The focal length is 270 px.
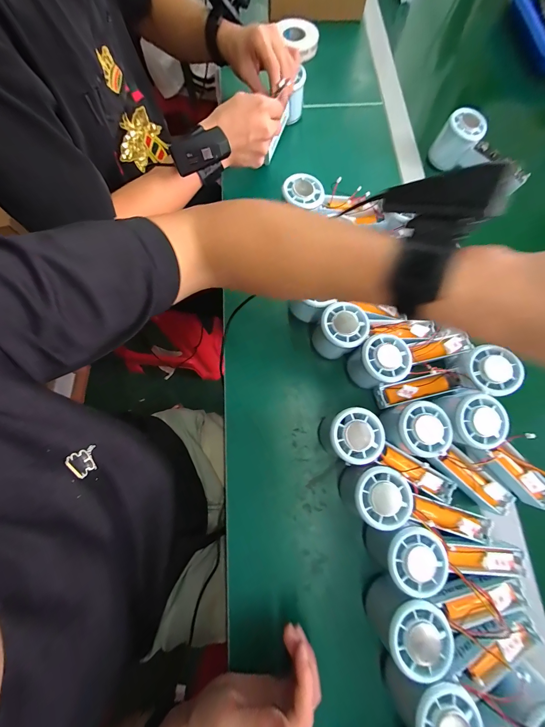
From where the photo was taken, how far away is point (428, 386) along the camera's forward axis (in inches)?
12.72

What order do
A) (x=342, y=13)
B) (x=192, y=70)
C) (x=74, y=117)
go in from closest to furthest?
(x=74, y=117), (x=342, y=13), (x=192, y=70)

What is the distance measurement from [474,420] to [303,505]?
0.21 metres

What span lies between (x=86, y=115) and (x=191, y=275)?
28.7cm

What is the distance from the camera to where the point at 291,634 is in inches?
10.13

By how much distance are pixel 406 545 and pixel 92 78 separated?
608 mm

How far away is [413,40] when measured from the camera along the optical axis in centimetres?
142.9

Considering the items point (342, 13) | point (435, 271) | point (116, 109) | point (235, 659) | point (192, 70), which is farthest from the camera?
point (192, 70)

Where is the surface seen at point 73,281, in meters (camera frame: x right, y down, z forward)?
(-0.130, -0.053, 0.177)

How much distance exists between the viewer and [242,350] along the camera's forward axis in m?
0.44

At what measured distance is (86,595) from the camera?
0.699 ft

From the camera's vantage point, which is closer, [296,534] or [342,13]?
[296,534]

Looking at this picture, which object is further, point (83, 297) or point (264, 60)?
point (264, 60)

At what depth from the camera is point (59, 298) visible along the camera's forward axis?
0.18 meters

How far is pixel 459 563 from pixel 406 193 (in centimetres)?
34.6

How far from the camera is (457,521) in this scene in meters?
0.28

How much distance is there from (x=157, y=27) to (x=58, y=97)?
0.34 m

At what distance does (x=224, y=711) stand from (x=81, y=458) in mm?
239

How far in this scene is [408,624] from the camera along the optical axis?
0.24 m

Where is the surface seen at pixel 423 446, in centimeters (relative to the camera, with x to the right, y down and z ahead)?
(15.7, 8.5, 28.1)

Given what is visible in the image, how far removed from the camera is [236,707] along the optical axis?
22.0 centimetres

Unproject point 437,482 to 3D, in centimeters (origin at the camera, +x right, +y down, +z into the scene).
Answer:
(18.0, 13.1, 29.6)

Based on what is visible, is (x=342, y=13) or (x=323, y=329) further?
(x=342, y=13)
